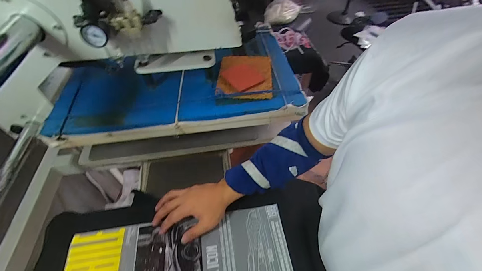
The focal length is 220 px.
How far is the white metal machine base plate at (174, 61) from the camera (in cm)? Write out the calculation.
Edges: (134, 66), (215, 58)
Physical span: about 18.7 cm
Apparent span = sqrt((215 - 134)^2 + (66 - 58)^2) = 81 px
Depth = focal length * physical span / apparent span = 220 * 18.7 / 81 = 50.8 cm
